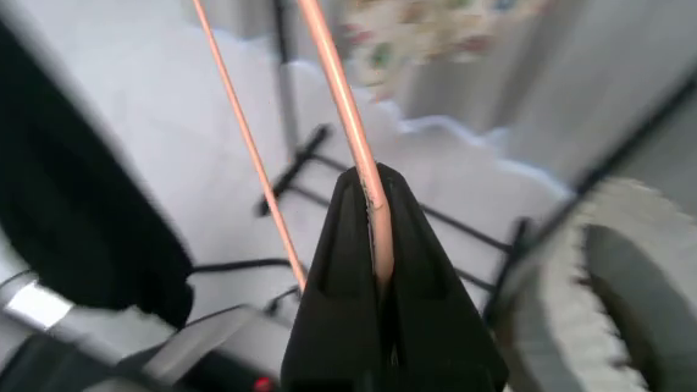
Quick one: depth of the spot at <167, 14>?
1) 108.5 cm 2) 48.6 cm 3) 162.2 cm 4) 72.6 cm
3)
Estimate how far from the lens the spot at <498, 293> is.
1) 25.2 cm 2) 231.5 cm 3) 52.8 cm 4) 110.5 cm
4)
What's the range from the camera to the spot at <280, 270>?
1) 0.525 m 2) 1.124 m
2)
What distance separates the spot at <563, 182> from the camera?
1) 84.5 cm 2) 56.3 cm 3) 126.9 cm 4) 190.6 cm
3)
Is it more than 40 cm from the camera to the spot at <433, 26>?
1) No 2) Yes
2)
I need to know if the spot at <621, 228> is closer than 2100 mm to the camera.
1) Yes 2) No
1)
